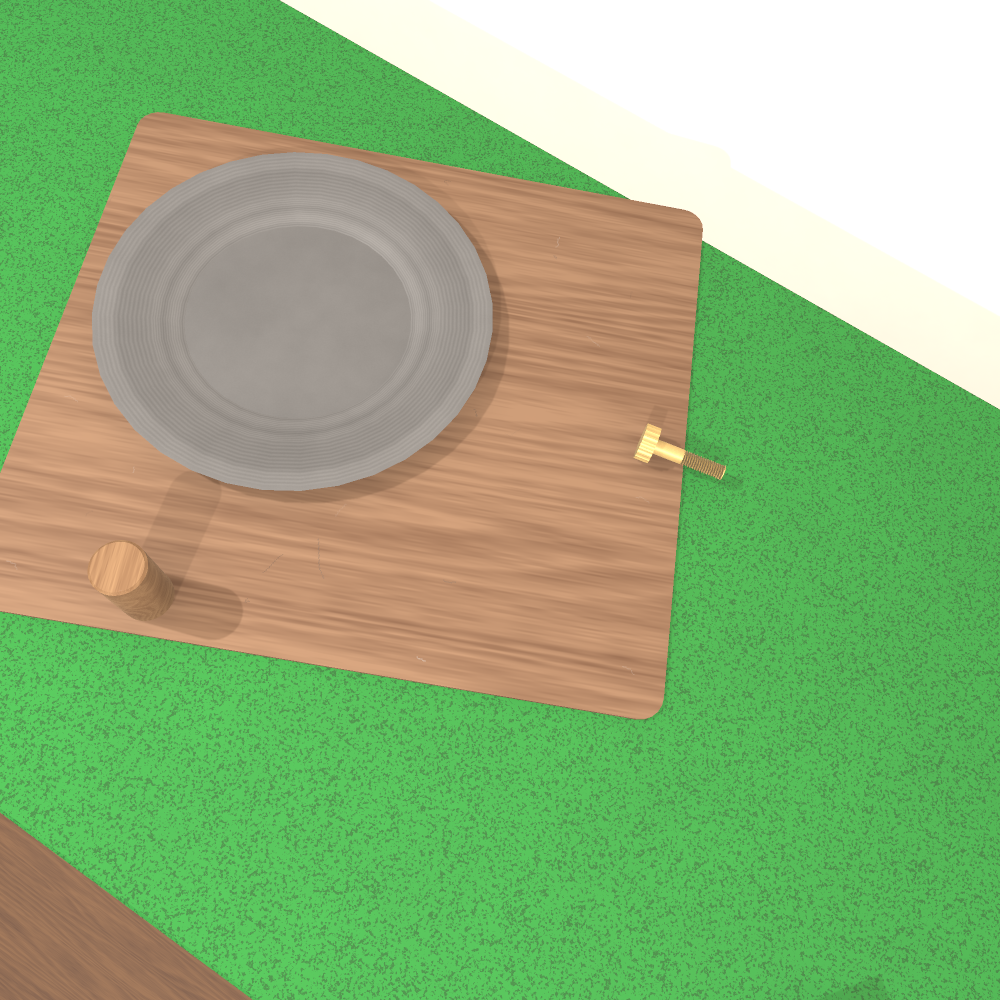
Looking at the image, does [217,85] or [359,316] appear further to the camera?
[217,85]

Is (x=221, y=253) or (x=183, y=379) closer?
(x=183, y=379)

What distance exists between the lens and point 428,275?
60.6cm

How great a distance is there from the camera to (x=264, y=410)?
56.5cm

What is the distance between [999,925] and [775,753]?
0.15 m

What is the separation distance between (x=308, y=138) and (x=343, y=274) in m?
0.13

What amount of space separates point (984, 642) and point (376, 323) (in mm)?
439

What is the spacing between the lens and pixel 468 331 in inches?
23.17

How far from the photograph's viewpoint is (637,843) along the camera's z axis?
0.50m

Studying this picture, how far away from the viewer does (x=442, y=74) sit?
41.25 inches

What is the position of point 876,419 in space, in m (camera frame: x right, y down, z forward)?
(0.258, -0.055, 0.611)

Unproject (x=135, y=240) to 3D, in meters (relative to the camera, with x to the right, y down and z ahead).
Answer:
(-0.241, -0.171, 0.589)

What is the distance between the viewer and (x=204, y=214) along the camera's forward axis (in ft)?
1.99

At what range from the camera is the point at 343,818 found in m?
0.49

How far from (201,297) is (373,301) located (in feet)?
0.37

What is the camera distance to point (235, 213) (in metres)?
0.61
